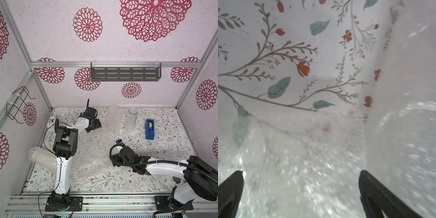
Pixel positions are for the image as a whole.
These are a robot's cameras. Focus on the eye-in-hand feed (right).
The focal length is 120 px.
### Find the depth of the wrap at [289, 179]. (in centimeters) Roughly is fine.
~13 cm.

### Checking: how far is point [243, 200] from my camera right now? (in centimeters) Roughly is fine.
~11 cm.

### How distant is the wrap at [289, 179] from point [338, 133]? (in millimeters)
~79 mm.

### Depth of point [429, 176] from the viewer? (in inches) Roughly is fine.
~6 in.

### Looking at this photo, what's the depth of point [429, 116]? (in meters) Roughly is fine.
~0.14 m.

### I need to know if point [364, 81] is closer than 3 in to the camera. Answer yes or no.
No.

